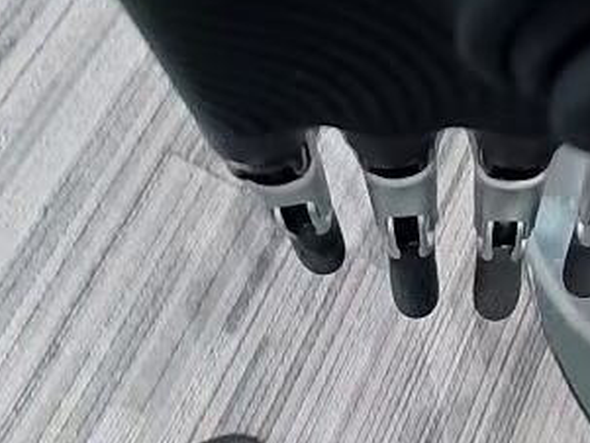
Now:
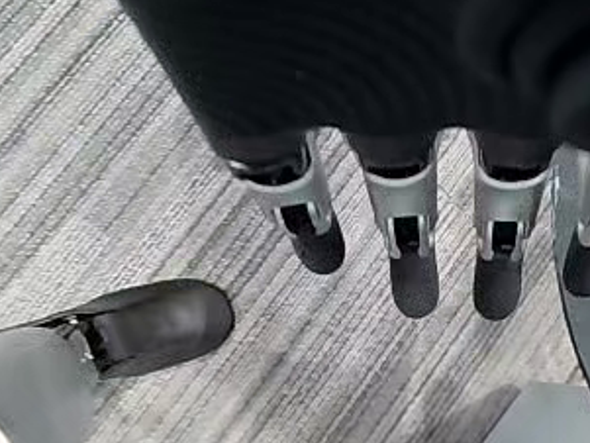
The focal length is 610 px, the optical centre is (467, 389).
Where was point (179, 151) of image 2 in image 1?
[194, 327]
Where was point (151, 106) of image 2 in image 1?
[163, 296]
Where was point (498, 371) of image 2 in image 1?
out of view
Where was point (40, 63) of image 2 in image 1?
[59, 280]
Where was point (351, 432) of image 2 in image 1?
out of view
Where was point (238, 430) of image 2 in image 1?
out of view
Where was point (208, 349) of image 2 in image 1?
out of view
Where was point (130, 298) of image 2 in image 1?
out of view
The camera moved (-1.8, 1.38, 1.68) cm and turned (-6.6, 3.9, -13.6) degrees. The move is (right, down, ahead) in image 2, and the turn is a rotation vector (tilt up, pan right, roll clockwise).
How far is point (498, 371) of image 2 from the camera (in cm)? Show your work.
Match in image 1: out of view, so can't triangulate
Estimated depth ≈ 61.4 cm
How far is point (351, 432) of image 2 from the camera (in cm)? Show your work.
Match in image 1: out of view, so can't triangulate
Estimated depth ≈ 56.6 cm
